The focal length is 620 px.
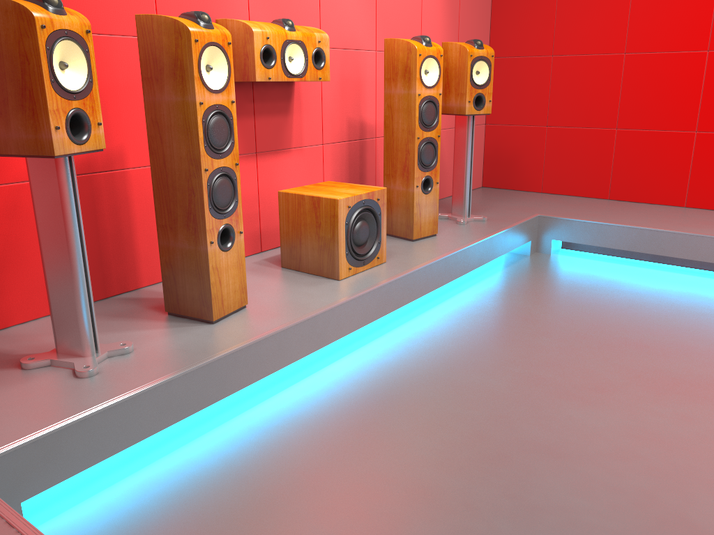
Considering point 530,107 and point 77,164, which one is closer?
point 77,164

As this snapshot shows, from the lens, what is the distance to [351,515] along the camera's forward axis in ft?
5.25

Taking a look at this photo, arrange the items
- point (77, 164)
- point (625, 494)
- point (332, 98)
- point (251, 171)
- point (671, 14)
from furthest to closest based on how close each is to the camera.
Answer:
point (671, 14) → point (332, 98) → point (251, 171) → point (77, 164) → point (625, 494)

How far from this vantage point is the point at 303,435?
1.96m

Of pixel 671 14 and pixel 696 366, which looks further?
pixel 671 14

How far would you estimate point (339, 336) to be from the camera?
2.45 metres

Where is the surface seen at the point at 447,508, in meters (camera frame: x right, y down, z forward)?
(0.24, 0.63, 1.62)

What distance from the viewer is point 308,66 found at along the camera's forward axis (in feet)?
9.36

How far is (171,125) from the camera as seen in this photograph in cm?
205

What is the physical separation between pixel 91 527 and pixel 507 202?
352 centimetres

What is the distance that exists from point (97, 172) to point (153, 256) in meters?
0.43

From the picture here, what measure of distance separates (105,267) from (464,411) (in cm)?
149

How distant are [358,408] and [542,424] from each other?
0.61m

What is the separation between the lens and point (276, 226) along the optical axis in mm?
3193

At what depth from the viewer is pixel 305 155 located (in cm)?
328

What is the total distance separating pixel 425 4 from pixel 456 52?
0.63 meters

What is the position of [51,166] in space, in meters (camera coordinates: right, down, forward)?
(-0.85, -0.28, 1.73)

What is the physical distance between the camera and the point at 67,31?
1.64 meters

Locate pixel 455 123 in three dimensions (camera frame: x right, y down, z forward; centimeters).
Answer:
(60, -87, 373)

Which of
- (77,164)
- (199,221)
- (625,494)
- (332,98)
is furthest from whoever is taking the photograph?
(332,98)

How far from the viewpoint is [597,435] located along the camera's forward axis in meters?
1.96

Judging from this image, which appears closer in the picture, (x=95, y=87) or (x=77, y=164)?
(x=95, y=87)

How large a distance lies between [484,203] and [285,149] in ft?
5.80
